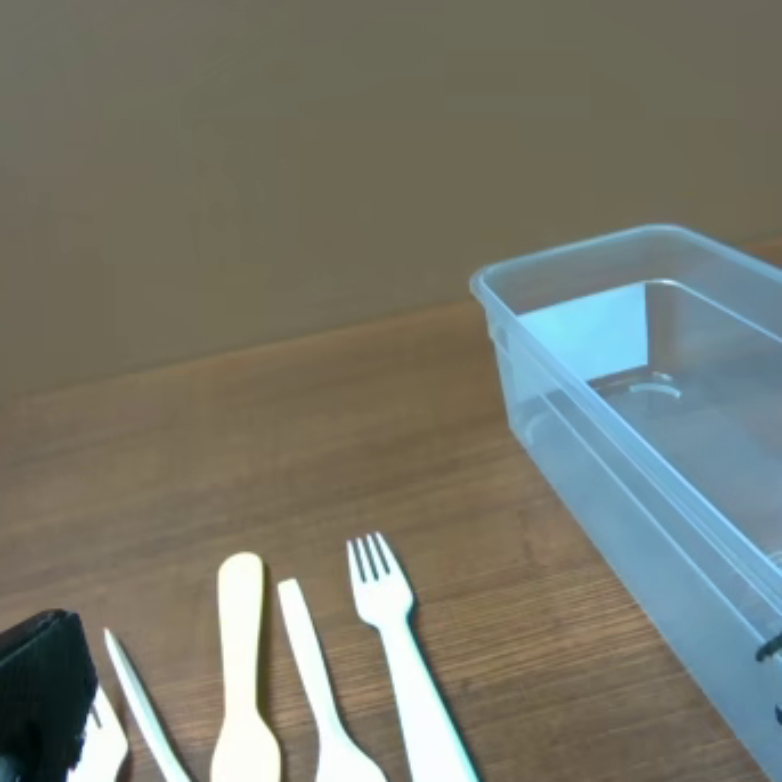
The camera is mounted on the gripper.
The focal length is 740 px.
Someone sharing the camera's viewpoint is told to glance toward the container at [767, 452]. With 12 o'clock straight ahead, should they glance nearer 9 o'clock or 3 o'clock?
3 o'clock
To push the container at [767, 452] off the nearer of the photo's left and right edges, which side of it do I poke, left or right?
left
